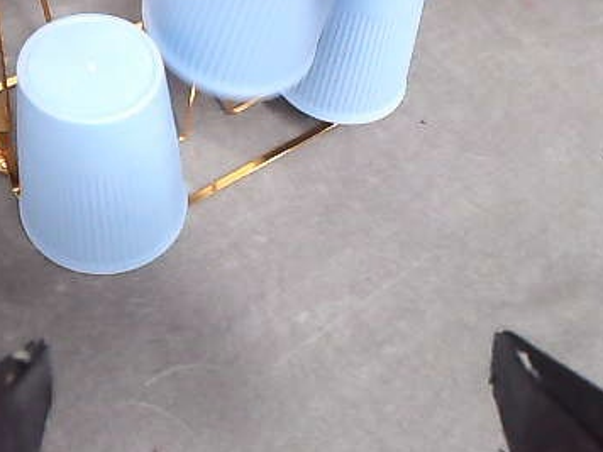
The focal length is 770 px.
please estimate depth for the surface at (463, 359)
438 mm

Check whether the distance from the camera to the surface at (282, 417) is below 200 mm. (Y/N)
N

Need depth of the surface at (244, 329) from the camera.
421 mm

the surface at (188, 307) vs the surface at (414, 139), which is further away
the surface at (414, 139)

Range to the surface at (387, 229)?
467 mm

